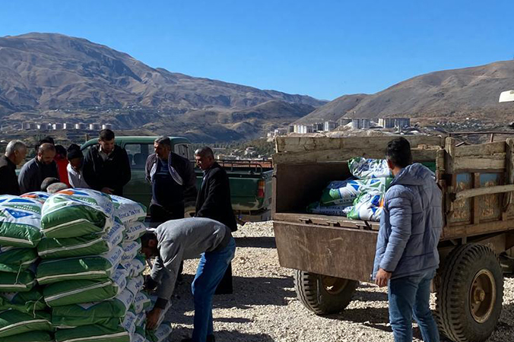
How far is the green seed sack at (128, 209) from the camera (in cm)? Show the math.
Edge pixels: (110, 199), (145, 210)
True size ~ 26.3 cm
Size in pixels = sqrt((145 - 110)**2 + (210 - 199)**2) = 37 px
Focal length ~ 700 px
Depth = focal length * true size / size in pixels = 700 * 26.3 / 37 = 497.6 cm
